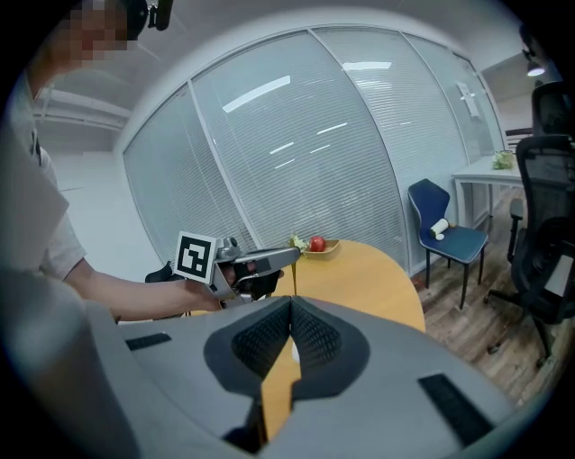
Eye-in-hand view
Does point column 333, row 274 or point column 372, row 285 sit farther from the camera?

Point column 333, row 274 sits farther back.

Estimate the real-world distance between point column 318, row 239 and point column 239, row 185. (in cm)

Around 63.5 cm, point to point.

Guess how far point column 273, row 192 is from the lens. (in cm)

86.5 cm from the camera.

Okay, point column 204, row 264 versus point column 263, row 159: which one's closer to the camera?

Point column 204, row 264 is closer.

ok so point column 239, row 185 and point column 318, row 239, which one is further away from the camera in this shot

point column 239, row 185

